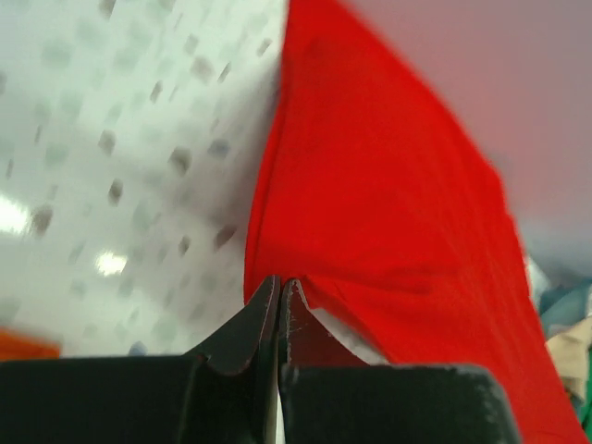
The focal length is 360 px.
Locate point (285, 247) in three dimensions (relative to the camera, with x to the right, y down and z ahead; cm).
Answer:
(-1.5, 2.0, 32.6)

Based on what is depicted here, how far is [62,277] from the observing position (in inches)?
9.47

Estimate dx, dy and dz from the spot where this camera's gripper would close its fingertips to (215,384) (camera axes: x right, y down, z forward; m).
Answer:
(-0.002, -0.006, -0.106)

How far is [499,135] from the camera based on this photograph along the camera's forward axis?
0.523m

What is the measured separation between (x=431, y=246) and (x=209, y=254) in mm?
247

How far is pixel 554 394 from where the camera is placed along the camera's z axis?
444 millimetres

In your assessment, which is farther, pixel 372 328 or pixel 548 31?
pixel 548 31

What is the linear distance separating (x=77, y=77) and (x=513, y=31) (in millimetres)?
431

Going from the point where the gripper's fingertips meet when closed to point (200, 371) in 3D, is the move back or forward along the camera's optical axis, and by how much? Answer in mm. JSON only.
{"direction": "back", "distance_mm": 109}

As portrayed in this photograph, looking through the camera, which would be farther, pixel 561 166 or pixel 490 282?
pixel 561 166

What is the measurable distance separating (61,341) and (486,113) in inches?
21.39

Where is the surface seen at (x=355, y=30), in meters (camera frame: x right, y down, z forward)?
(0.066, -0.238, 0.437)

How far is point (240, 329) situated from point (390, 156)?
0.353 metres

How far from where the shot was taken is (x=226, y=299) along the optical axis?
31.2 centimetres

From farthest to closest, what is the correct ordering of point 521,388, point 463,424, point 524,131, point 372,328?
point 524,131 → point 521,388 → point 372,328 → point 463,424

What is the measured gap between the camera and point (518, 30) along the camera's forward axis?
0.388 metres

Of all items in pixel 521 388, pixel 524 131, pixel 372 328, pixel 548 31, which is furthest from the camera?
pixel 524 131

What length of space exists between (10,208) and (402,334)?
1.116 feet

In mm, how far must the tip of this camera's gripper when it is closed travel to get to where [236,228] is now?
185

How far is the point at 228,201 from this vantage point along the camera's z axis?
323 mm

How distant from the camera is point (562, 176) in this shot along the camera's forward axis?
1.791ft

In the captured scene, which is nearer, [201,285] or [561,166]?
[201,285]

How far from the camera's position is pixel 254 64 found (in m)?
0.356

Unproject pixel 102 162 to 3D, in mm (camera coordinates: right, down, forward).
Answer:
(-147, -46, 263)

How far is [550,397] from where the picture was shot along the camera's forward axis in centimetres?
44.2

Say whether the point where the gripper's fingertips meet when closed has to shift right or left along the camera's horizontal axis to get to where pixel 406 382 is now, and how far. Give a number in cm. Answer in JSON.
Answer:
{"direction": "right", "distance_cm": 1.8}

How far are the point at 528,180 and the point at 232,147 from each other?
501mm
